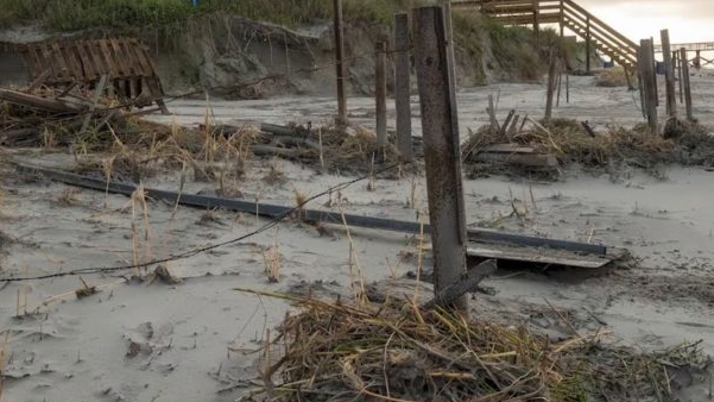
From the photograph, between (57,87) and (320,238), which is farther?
(57,87)

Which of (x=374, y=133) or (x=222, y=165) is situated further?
(x=374, y=133)

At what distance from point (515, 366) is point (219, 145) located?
4595 mm

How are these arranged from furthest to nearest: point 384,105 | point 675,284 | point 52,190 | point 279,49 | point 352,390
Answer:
1. point 279,49
2. point 384,105
3. point 52,190
4. point 675,284
5. point 352,390

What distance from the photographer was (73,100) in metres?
7.25

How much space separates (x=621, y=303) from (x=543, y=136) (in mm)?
3955

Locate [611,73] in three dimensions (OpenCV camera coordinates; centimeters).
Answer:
(776, -390, 2225)

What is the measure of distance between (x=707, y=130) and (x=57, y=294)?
8.21 meters

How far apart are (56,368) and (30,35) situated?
15.5 meters

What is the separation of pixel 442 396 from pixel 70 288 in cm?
201

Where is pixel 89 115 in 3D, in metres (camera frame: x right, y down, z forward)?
(-2.49, -0.79, 6.79)

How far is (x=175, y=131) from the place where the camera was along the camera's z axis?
6.74 m

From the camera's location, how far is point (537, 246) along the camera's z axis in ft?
13.4

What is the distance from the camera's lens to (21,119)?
711cm

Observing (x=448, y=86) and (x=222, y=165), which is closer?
(x=448, y=86)

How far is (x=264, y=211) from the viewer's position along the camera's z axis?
472 centimetres

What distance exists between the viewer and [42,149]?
653 cm

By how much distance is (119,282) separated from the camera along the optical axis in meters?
3.36

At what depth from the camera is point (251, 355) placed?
2693 mm

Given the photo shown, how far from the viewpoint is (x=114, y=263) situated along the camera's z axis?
3.68 metres

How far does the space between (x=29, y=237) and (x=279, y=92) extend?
528 inches

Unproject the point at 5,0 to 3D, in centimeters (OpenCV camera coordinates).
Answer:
(-796, -453, 1641)

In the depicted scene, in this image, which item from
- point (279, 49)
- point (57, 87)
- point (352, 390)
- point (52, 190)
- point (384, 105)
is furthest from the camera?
point (279, 49)
